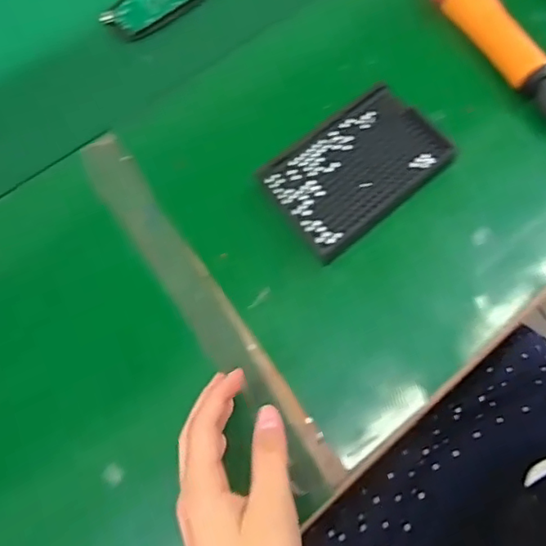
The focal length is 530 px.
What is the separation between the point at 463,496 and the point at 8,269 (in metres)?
0.442

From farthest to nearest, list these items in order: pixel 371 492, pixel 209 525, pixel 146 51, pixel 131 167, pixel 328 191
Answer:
pixel 146 51
pixel 371 492
pixel 131 167
pixel 328 191
pixel 209 525

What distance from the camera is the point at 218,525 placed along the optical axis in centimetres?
28.8

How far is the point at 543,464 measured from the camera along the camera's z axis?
1.341 ft

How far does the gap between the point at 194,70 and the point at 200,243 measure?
223mm

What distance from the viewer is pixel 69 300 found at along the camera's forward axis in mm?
591

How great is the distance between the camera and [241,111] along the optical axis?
0.707m

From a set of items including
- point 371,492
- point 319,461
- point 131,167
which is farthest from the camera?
point 371,492

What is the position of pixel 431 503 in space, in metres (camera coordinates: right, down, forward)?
(0.131, 0.178, 0.455)

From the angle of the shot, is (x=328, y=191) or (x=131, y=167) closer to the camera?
(x=328, y=191)

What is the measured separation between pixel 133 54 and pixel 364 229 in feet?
1.360

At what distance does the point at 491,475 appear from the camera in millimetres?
428

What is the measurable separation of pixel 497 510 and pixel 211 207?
0.473 meters

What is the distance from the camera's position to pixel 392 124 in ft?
1.372

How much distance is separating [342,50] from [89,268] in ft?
1.347

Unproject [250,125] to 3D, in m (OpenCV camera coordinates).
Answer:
(-0.029, -0.204, 0.714)

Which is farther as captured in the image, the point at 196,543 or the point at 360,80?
the point at 360,80

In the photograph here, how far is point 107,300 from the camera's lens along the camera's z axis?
0.621m

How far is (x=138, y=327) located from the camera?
25.14 inches

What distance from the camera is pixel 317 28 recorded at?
0.669 metres

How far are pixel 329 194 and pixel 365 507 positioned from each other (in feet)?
0.954

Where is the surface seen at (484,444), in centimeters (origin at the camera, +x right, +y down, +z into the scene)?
(17.8, 13.8, 45.4)

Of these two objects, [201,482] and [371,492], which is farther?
[371,492]
